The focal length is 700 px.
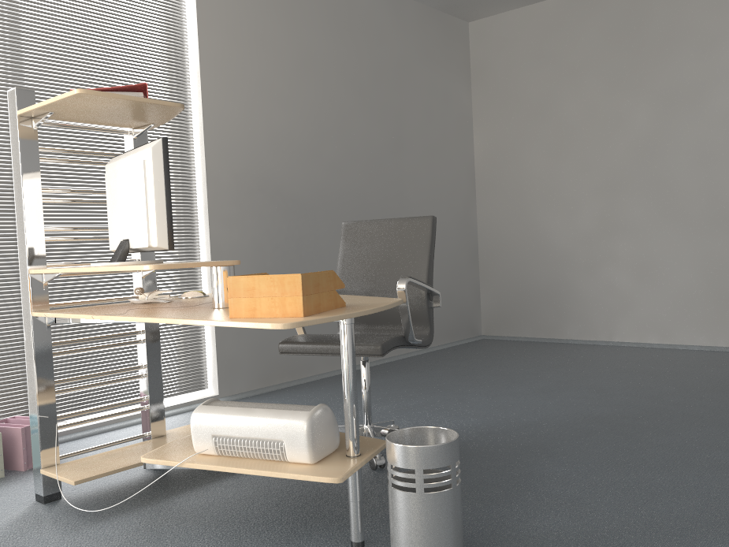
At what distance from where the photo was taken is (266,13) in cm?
468

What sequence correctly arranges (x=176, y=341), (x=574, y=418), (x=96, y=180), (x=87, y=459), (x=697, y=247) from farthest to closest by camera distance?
(x=697, y=247), (x=176, y=341), (x=96, y=180), (x=574, y=418), (x=87, y=459)

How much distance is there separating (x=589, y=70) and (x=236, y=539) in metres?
4.98

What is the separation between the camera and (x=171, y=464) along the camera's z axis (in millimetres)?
2168

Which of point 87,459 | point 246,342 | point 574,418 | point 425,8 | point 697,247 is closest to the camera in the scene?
point 87,459

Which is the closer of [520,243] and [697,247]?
[697,247]

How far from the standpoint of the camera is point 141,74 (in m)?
4.05

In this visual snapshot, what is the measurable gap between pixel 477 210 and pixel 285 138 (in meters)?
2.47

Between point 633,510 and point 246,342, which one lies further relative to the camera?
point 246,342

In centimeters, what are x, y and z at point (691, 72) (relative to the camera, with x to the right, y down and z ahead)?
(251, -154, 532)

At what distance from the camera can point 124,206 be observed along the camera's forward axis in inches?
98.9

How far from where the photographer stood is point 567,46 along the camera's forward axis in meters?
5.95

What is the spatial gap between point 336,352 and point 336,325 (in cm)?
234

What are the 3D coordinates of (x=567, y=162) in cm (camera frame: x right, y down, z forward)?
(175, -96, 601)

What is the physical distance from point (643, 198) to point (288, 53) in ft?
9.92

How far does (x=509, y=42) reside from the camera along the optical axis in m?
6.31

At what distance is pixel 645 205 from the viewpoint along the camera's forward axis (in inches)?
220

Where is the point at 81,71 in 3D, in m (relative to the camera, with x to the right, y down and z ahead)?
(-1.52, -1.08, 3.79)

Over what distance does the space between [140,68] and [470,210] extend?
3.45m

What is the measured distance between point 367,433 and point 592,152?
3790mm

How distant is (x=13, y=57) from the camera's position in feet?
11.5

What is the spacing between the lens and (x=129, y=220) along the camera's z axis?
2.48 m
